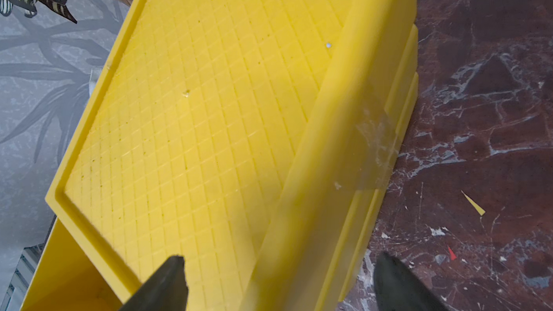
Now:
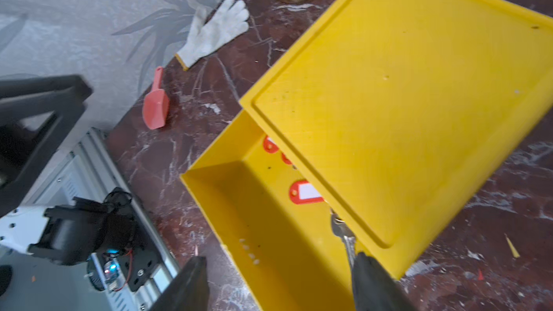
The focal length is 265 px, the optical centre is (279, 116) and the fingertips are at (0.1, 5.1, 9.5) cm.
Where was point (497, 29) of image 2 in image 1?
out of view
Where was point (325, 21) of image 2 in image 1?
[119, 46]
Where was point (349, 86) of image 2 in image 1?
[152, 123]
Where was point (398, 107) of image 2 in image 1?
[205, 129]
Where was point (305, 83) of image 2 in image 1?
[110, 139]
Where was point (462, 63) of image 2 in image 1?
[262, 33]
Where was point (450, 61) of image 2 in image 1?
[249, 37]
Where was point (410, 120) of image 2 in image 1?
[219, 144]
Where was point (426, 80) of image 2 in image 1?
[229, 76]
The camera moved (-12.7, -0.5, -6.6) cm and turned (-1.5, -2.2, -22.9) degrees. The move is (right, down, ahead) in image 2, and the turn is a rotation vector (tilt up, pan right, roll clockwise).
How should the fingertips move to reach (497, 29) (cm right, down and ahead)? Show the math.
Match in image 1: out of view, so can't triangulate
Estimated depth ≈ 20.2 cm
Right of the camera ≈ 16.7 cm
Down from the camera ≈ -6.2 cm
Offset = (right, down, depth) - fingertips = (16.7, -6.2, 20.2) - (0.1, 5.1, 9.5) = (16.6, -11.3, 10.7) cm
If I closed now, would that point be between the fingertips? no
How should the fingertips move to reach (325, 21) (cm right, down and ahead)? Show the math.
Match in image 1: (119, 46)
Lens distortion: small
With the camera's turn undone = (119, 46) rotated by (1.5, 2.2, 22.9) degrees = (171, -14)
Disparity in x = 171 - 325 = -154 px
Pixels from centre = 171 - 279 = -108 px
Depth = (focal length · move right - pixels from centre · move ahead) / disparity = (265 · (-12.7) - (-108) · (-6.6)) / (-154) = (-3365.5 - 712.8) / (-154) = -4078.3 / (-154) = 26.5 cm
Right of the camera ≈ 4.6 cm
Down from the camera ≈ -8.8 cm
Offset = (right, down, depth) - fingertips = (4.6, -8.8, 26.5) - (0.1, 5.1, 9.5) = (4.5, -13.9, 17.0) cm
If I closed now, would that point be between the fingertips? no
